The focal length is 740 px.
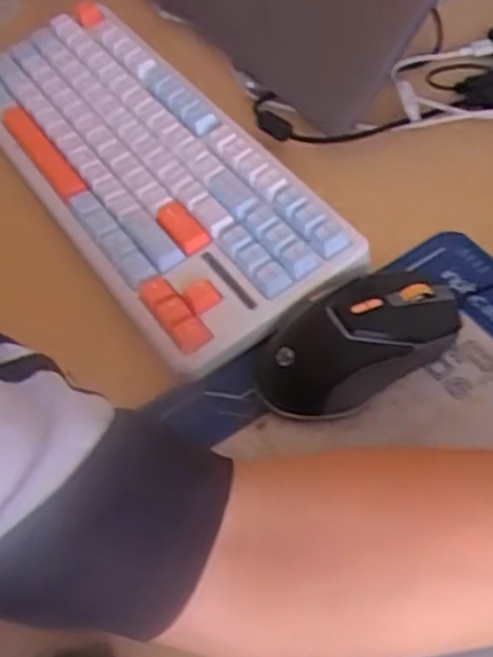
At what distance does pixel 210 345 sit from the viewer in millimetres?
419

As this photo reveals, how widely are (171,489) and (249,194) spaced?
0.234 m

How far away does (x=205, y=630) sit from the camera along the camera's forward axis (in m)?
0.285

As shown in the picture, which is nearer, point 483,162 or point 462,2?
point 483,162

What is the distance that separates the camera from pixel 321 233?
437 millimetres

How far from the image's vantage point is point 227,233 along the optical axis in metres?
0.458

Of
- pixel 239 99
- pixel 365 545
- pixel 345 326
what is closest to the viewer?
pixel 365 545

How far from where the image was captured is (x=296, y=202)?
453mm

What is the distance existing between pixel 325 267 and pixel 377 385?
3.19 inches

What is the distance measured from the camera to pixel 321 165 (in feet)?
1.777

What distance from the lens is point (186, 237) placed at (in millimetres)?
464

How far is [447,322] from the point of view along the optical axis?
39.7cm

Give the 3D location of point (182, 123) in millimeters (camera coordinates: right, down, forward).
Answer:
(-44, -142, 529)

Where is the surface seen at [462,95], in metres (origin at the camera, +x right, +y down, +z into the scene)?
(0.162, -0.174, 0.560)

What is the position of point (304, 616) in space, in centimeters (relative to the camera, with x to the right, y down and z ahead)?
(2.2, 11.0, 27.7)

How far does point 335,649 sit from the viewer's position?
0.916 feet

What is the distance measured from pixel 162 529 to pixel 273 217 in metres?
0.226

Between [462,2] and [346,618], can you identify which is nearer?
[346,618]

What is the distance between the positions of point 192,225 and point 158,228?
2.1 cm

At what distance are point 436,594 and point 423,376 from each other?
0.547 feet

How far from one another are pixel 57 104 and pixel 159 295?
0.716ft

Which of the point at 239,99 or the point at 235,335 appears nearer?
the point at 235,335

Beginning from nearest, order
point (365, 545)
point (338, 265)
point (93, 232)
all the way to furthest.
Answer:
point (365, 545), point (338, 265), point (93, 232)
